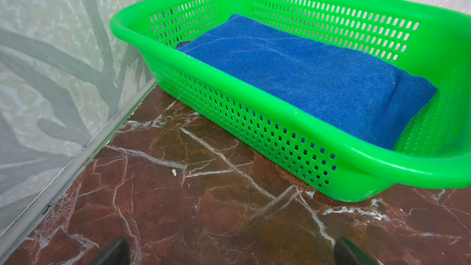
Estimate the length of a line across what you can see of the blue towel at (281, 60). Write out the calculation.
Actual size ≈ 25.5 cm
Edges: (210, 29), (412, 117)
Size in the image = √((412 − 210)² + (117 − 29)²) = 220 px
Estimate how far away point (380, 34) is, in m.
0.274
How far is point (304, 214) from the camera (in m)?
0.185
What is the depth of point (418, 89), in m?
0.216
